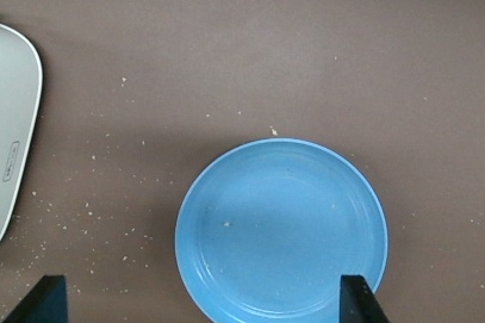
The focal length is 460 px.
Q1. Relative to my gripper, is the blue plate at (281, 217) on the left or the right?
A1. Right

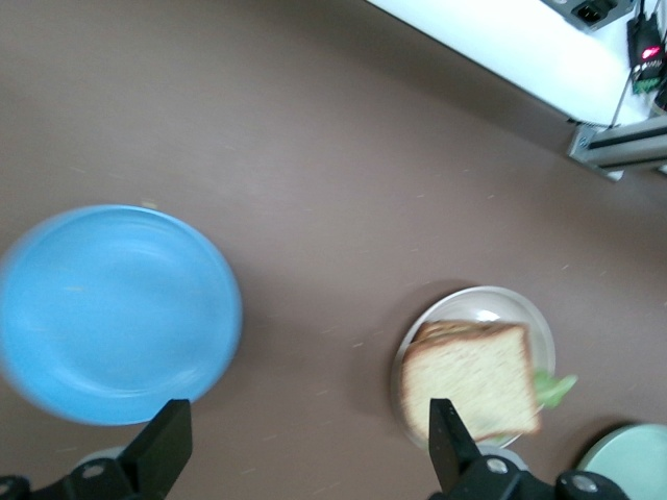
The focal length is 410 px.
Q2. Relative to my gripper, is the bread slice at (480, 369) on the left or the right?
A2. Right

